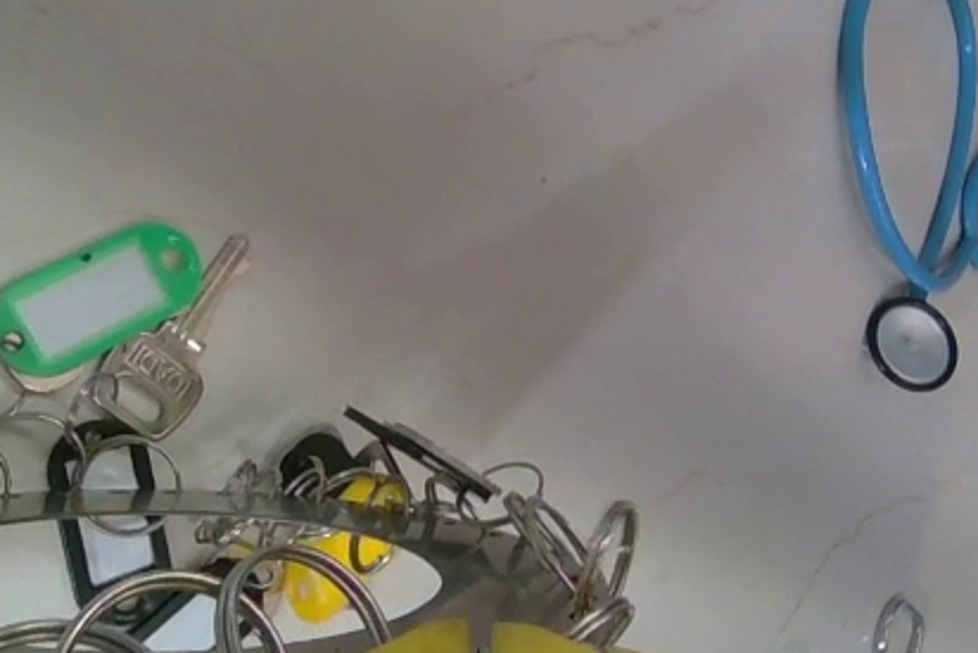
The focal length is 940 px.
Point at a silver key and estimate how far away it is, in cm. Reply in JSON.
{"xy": [155, 366], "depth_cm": 21.7}
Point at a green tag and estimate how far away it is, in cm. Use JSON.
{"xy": [122, 283], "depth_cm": 21.0}
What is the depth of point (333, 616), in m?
0.254
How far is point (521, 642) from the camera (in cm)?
8.4
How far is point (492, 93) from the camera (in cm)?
27.8
